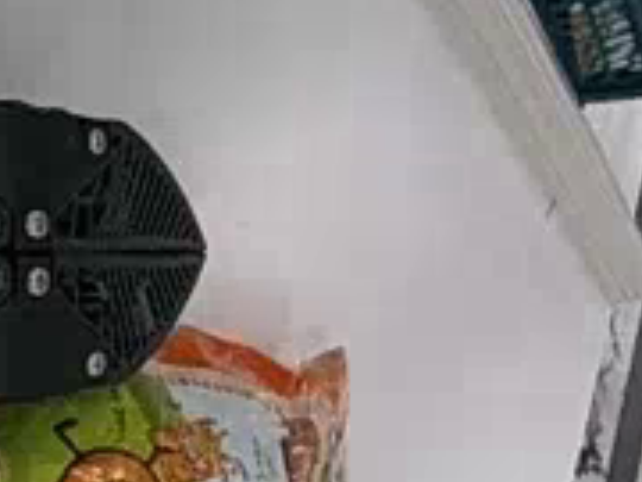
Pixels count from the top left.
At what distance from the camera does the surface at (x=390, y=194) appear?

36.0 centimetres

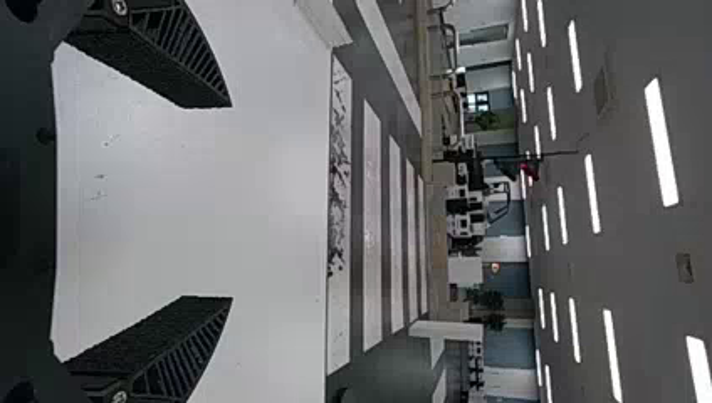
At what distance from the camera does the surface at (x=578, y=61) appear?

603.9 centimetres

